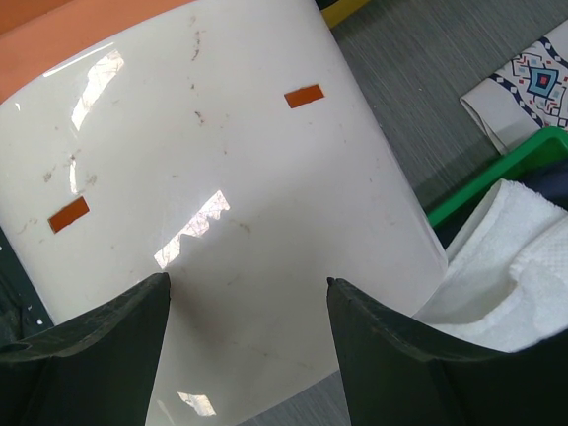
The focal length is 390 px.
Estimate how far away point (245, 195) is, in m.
0.144
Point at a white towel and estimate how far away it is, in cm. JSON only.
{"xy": [494, 263], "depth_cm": 29.0}
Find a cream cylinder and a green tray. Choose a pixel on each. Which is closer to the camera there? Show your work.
Cream cylinder: pixel (203, 164), depth ~ 14.4 cm
Green tray: pixel (518, 164), depth ~ 34.9 cm
Comparison: 14.4 < 34.9
Answer: cream cylinder
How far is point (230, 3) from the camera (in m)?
0.153
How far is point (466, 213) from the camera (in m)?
0.338
